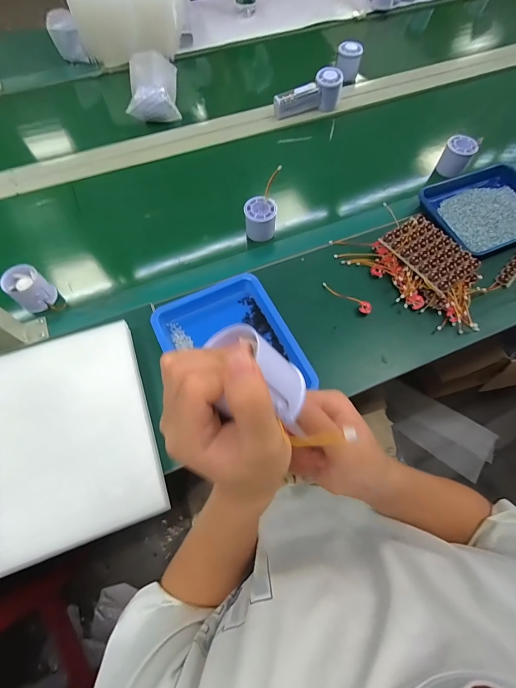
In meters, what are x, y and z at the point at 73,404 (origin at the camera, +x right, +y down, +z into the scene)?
(-0.263, 0.086, 0.451)

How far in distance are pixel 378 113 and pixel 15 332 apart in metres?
1.891

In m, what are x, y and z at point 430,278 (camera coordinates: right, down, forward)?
(0.264, -0.100, 0.485)

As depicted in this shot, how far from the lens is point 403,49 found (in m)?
1.110

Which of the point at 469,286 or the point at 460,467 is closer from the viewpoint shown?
the point at 469,286

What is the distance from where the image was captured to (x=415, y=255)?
500 mm

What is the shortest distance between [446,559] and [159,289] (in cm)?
51.0

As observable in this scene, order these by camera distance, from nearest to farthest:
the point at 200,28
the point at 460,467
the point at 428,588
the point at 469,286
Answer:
the point at 428,588 → the point at 469,286 → the point at 200,28 → the point at 460,467

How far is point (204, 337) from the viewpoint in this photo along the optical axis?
47.6 cm

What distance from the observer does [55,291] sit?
1.699 ft

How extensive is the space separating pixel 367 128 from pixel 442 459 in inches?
65.48

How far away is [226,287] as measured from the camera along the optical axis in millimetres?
502

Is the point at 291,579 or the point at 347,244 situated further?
the point at 347,244

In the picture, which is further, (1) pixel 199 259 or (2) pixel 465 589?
(1) pixel 199 259

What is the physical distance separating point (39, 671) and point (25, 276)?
3.410ft

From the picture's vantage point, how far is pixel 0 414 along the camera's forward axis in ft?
1.306

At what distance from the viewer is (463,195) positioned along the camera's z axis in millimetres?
601

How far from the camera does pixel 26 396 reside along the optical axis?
422 millimetres

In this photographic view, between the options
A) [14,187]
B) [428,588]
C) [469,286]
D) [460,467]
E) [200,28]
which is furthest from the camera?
[460,467]

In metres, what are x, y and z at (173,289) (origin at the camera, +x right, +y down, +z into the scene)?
(-0.149, -0.096, 0.559)

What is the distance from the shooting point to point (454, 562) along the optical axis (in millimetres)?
230

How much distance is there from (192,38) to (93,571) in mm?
1566

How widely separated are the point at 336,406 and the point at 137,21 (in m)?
1.045
